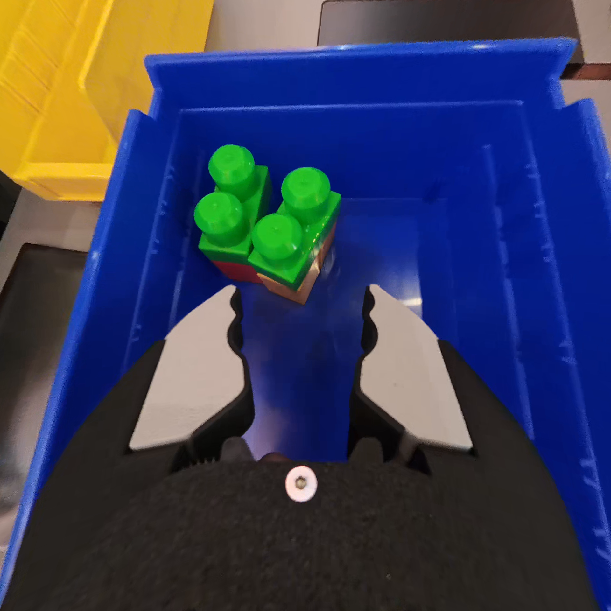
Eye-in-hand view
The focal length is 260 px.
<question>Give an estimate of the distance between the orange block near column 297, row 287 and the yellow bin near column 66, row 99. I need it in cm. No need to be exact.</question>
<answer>About 26 centimetres.</answer>
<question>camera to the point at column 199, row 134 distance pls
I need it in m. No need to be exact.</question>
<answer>The depth is 0.17 metres.</answer>
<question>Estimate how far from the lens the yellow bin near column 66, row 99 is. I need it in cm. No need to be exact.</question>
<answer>The depth is 22 centimetres.</answer>
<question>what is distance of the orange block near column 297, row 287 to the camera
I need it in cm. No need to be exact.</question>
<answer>Approximately 16 centimetres.</answer>
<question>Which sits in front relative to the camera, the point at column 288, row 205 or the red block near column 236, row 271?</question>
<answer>That would be the point at column 288, row 205.</answer>
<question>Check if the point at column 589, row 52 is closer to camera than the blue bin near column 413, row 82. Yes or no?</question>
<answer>no</answer>
